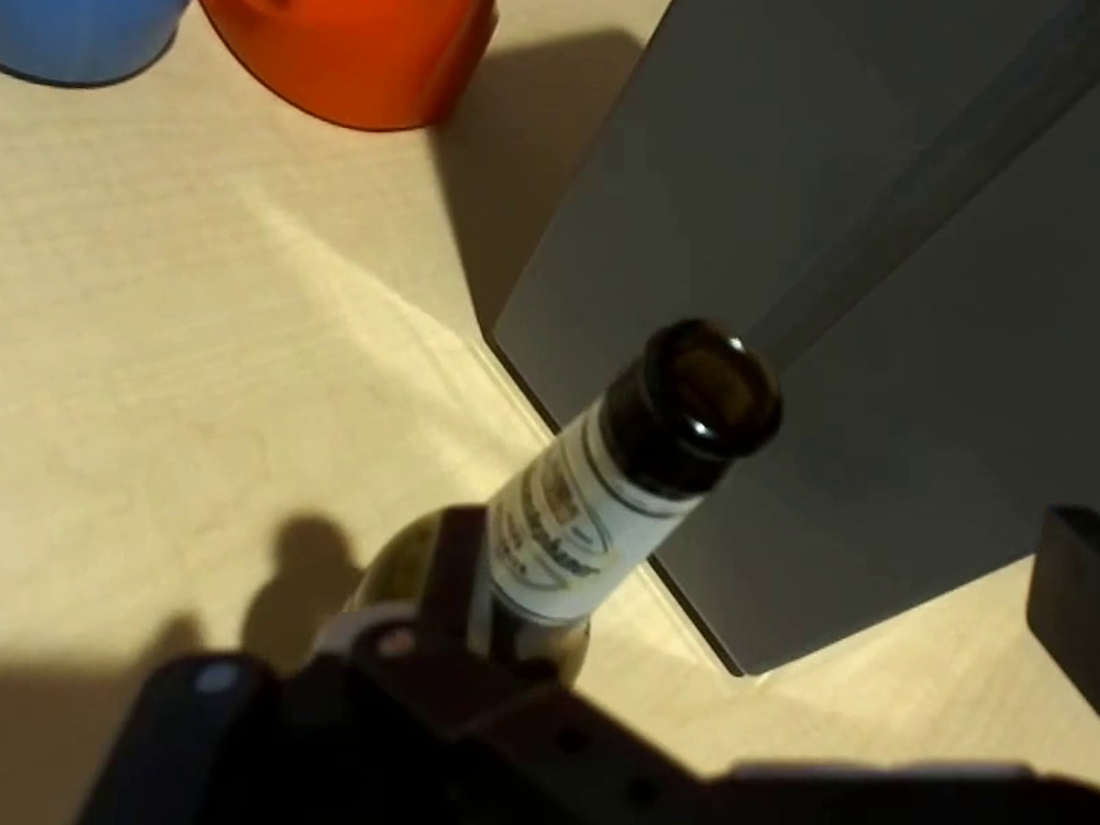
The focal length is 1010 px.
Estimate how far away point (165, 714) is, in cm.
10.1
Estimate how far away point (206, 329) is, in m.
0.40
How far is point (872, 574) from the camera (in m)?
0.34
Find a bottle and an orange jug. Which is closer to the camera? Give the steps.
Bottle: at (684, 415), depth ≈ 16.0 cm
Orange jug: at (354, 10), depth ≈ 43.6 cm
Compare the depths: 16.0 < 43.6
Closer to the camera: bottle
